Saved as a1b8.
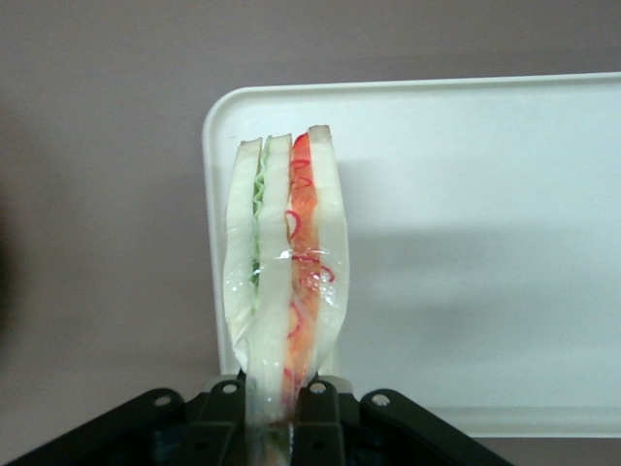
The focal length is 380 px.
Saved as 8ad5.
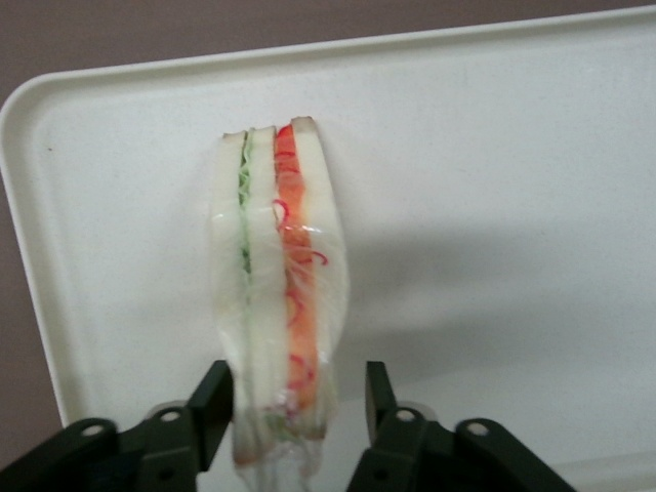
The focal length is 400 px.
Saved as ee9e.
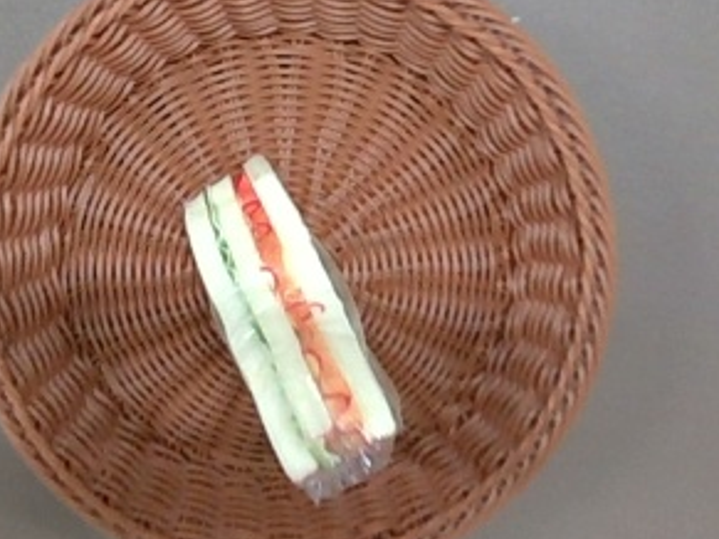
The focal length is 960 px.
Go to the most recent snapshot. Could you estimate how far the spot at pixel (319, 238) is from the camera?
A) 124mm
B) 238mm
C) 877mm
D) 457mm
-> D
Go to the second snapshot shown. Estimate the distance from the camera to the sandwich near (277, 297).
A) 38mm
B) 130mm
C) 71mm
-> B
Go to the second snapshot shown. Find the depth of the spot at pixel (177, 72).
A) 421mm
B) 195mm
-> B
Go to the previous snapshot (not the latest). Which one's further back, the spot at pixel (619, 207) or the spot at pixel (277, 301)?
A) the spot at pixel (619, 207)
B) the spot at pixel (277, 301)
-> A
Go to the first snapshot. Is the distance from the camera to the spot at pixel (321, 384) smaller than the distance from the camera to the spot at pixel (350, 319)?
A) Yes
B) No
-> A
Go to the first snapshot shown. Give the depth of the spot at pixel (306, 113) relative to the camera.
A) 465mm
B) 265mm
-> B
